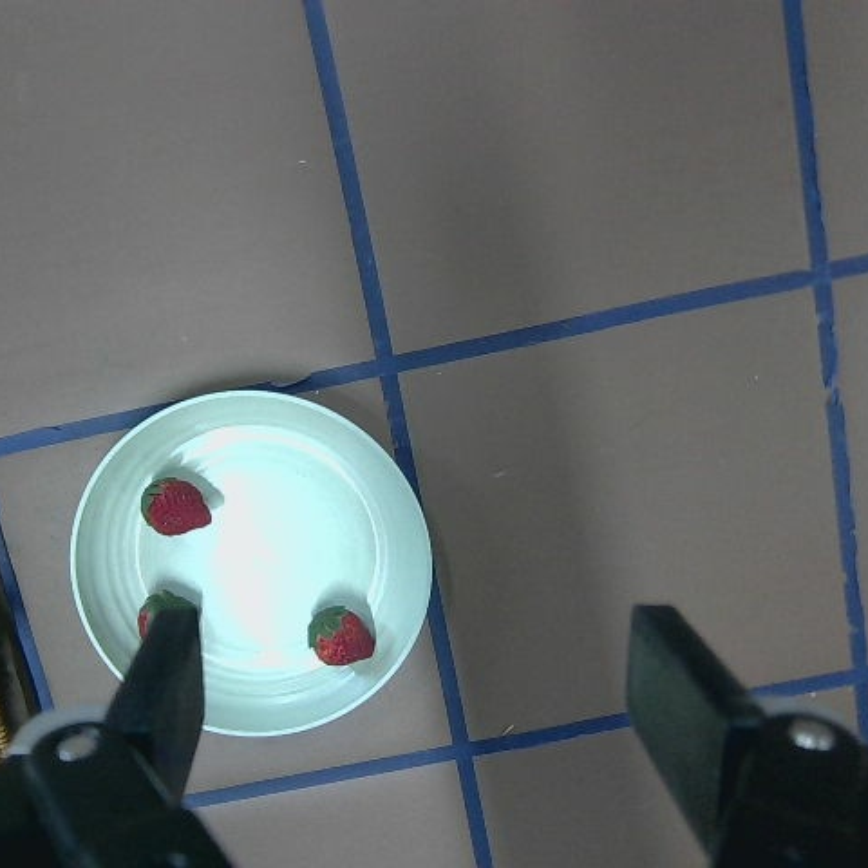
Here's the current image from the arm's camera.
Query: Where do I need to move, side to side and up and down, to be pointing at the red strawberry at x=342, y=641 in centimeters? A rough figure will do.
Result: Roughly 2 cm to the left and 14 cm down.
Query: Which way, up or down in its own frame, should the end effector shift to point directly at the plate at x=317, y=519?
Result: In the tool frame, pointing straight at the plate at x=317, y=519 requires the gripper to move down.
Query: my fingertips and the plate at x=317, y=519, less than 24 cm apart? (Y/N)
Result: N
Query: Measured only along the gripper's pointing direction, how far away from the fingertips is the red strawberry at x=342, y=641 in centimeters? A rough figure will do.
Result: 28 cm or so.
